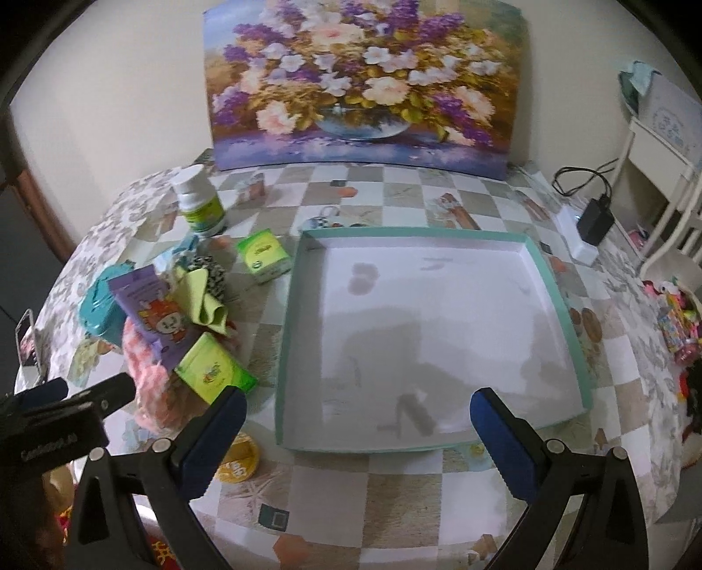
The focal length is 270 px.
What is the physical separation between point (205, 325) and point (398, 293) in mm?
200

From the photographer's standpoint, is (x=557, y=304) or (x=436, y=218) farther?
(x=436, y=218)

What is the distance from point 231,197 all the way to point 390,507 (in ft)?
1.611

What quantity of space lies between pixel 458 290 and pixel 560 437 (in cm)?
20.1

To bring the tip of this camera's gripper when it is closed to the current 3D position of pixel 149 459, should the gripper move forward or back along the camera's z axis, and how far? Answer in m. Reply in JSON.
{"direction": "back", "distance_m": 0.076}

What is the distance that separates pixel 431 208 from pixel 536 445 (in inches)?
14.35

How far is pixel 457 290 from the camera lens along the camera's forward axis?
0.930ft

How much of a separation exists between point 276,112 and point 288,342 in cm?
43.1

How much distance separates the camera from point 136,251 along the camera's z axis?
0.340 meters

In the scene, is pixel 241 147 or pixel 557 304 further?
pixel 241 147

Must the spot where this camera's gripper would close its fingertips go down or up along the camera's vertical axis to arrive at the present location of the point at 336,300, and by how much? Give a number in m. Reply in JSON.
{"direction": "up", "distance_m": 0.046}

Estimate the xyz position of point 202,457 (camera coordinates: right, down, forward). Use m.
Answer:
(-0.048, 0.047, 0.066)

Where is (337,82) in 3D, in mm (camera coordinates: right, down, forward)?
(-31, -395, 347)

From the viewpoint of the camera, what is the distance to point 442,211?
364 millimetres

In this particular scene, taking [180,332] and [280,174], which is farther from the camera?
[280,174]

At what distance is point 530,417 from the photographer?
20.3 cm

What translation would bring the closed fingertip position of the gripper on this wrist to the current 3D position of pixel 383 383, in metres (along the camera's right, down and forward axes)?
(0.024, 0.030, 0.103)

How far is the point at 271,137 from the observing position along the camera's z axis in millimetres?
427

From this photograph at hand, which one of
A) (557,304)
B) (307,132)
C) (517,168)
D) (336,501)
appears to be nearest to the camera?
(336,501)

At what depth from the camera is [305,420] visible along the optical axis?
215 mm

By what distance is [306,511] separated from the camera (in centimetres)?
16.9

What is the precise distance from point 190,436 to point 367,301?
0.227m

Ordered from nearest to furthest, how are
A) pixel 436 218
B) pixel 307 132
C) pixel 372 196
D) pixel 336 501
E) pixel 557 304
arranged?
pixel 336 501 < pixel 557 304 < pixel 436 218 < pixel 372 196 < pixel 307 132

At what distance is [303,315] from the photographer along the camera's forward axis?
27.2cm

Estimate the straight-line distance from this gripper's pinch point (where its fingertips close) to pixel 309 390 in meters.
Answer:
0.115

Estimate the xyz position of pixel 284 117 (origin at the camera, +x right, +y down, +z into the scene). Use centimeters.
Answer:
(-13.2, -35.7, 39.7)

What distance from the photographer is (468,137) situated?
392 mm
